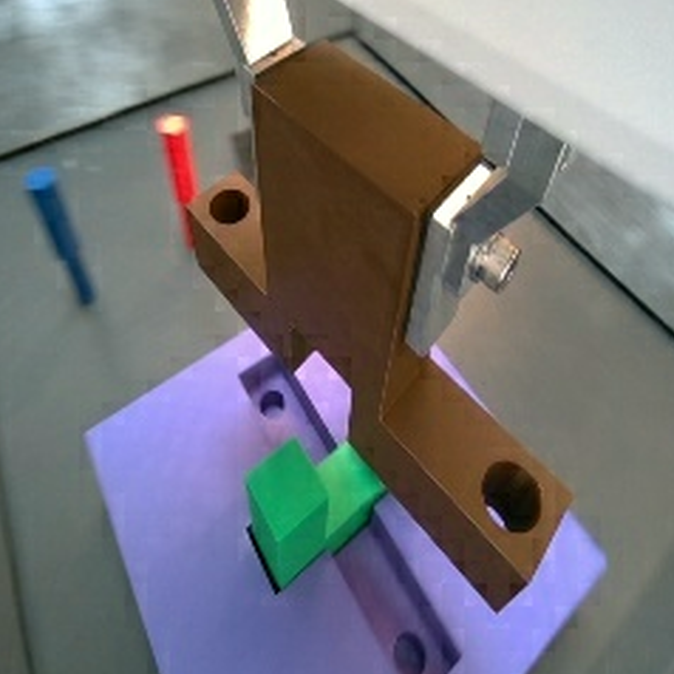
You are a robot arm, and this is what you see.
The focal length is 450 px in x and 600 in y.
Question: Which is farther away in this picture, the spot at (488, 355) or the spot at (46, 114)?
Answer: spot at (46, 114)

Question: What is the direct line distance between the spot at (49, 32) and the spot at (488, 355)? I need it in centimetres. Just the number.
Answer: 54.8

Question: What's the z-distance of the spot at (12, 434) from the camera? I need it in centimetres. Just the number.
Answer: 32.8

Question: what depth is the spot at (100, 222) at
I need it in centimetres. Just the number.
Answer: 44.6

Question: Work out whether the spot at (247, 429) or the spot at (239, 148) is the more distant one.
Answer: spot at (239, 148)

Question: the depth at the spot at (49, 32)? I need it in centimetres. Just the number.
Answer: 49.3

